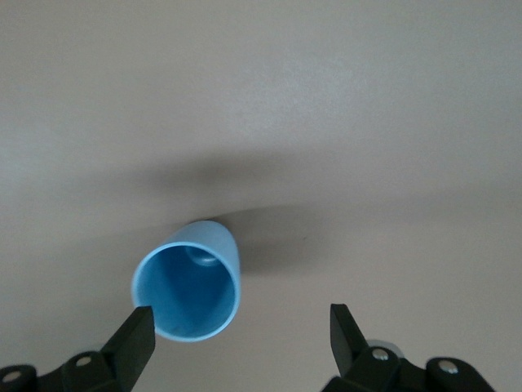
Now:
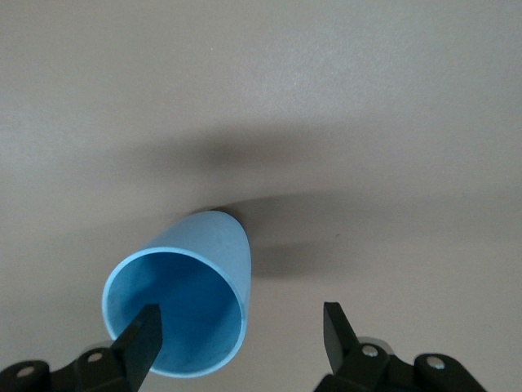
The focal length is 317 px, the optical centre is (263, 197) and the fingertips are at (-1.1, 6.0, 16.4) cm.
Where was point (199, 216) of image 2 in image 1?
[196, 225]
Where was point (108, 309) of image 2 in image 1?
[139, 295]
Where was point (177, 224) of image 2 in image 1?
[179, 231]
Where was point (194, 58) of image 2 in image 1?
[192, 99]
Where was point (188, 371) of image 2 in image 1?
[196, 336]
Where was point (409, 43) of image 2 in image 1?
[369, 77]
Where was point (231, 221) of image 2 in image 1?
[224, 228]
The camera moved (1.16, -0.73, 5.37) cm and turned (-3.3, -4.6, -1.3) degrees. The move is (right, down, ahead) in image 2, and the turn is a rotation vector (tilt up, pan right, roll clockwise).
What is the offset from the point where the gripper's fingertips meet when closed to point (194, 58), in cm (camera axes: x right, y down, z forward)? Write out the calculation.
Match in image 1: (192, 99)
Lens distortion: small
Corrected for the turn = (192, 99) rotated by (3.3, 4.6, 1.3) degrees = (220, 79)
Parallax in x = 220 - 194 = 26 px
Pixels from centre = 220 - 263 = -43 px
Depth = (focal length × move right - pixels from centre × move ahead) / parallax = (317 × 1.16 - (-43) × 5.37) / 26 = (367.72 - (-230.91)) / 26 = 598.63 / 26 = 23.0 cm
Right of the camera = (x - centre x) × depth / focal length = (194 - 263) × 23.0 / 317 = -5.0 cm
Down from the camera = (y - centre y) × depth / focal length = (58 - 197) × 23.0 / 317 = -10.1 cm
Offset = (right, down, depth) - fingertips = (-5.0, -10.1, 23.0) - (-1.1, 6.0, 16.4) = (-3.9, -16.1, 6.6) cm
Between the fingers? no
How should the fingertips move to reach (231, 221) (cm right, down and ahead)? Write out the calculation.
Match in image 1: (224, 228)
Lens distortion: small
Corrected for the turn = (224, 228) rotated by (3.3, 4.6, 1.3) degrees = (249, 209)
Parallax in x = 249 - 231 = 18 px
Pixels from centre = 249 - 263 = -14 px
Depth = (focal length × move right - pixels from centre × move ahead) / parallax = (317 × 1.16 - (-14) × 5.37) / 18 = (367.72 - (-75.18)) / 18 = 442.9 / 18 = 24.6 cm
Right of the camera = (x - centre x) × depth / focal length = (231 - 263) × 24.6 / 317 = -2.5 cm
Down from the camera = (y - centre y) × depth / focal length = (221 - 197) × 24.6 / 317 = 1.9 cm
Offset = (right, down, depth) - fingertips = (-2.5, 1.9, 24.6) - (-1.1, 6.0, 16.4) = (-1.4, -4.1, 8.2) cm
Between the fingers? no
